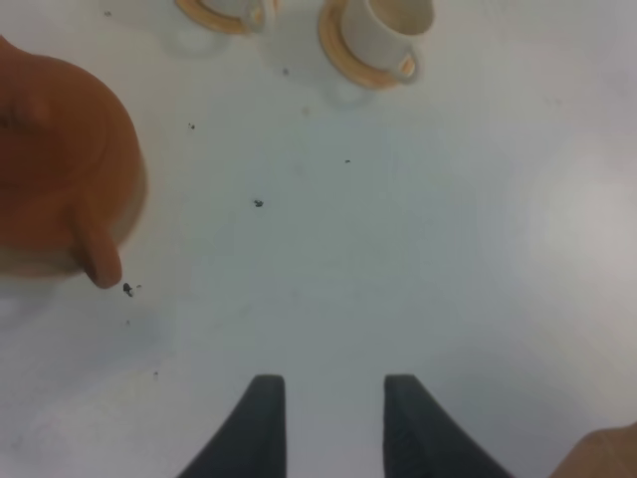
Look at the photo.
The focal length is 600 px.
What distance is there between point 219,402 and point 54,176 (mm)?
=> 135
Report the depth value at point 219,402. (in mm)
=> 306
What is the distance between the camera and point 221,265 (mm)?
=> 330
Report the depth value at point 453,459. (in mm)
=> 87
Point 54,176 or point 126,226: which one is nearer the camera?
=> point 54,176
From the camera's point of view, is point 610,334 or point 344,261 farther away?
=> point 610,334
